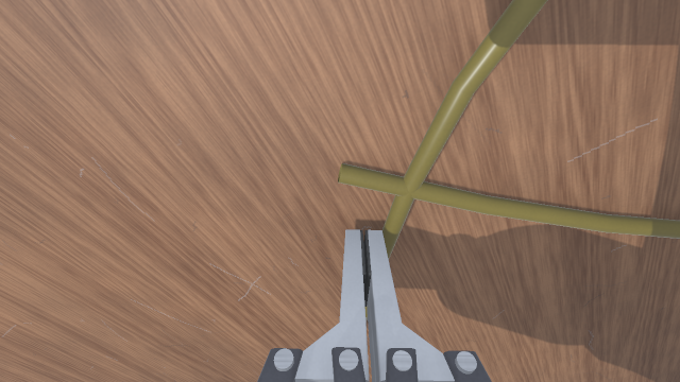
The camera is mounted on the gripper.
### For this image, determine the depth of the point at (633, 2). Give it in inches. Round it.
3in or so.

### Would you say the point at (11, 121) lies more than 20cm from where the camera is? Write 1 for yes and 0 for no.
0

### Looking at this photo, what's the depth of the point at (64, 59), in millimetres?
About 85mm.

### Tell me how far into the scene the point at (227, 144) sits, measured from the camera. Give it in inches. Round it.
The point at (227, 144) sits about 4in away.

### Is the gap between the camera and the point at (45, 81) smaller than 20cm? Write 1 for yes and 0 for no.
1

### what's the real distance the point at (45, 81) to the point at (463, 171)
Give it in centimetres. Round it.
Somewhere around 12cm.

